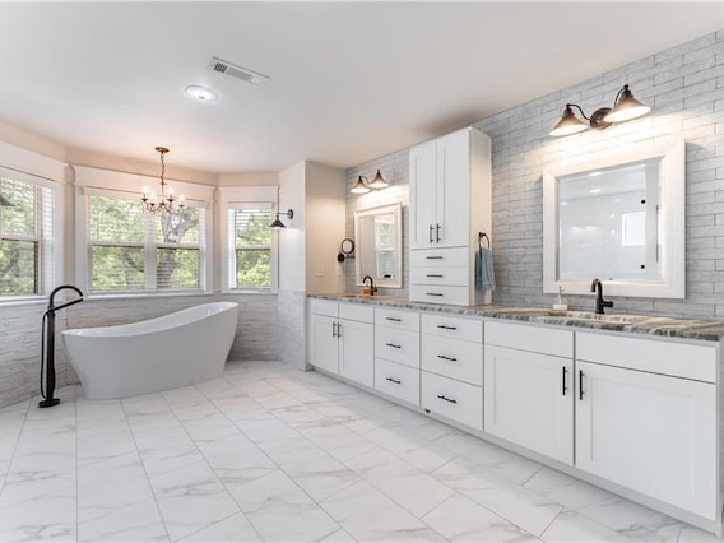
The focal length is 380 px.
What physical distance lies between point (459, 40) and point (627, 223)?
5.27 ft

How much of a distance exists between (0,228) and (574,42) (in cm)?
486

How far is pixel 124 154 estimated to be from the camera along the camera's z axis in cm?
443

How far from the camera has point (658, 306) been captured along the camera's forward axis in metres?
2.36

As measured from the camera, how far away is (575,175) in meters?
2.74

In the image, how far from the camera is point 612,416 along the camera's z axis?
199cm

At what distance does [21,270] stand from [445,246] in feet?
13.4

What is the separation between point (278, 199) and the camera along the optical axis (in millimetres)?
5188

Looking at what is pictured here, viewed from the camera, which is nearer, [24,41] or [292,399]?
[24,41]

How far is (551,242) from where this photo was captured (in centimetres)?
285

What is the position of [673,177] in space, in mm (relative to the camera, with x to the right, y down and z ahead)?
(1876, -563, 2273)

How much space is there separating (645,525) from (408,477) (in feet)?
3.83

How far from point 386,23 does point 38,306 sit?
13.8 feet

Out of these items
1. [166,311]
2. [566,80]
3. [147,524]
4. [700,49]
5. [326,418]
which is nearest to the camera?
[147,524]

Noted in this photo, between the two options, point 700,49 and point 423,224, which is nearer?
point 700,49

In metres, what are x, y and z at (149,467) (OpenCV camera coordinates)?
(-1.32, 1.22, 2.39)

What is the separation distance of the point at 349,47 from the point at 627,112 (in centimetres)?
167

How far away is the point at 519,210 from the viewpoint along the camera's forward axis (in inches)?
121

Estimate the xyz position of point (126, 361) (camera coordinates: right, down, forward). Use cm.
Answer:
(-227, 87, 370)

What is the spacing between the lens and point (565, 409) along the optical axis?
2179mm

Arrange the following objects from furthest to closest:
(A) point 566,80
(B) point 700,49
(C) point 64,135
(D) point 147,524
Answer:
(C) point 64,135 > (A) point 566,80 > (B) point 700,49 > (D) point 147,524

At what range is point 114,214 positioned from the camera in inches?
178

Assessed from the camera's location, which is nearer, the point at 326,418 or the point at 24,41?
the point at 24,41
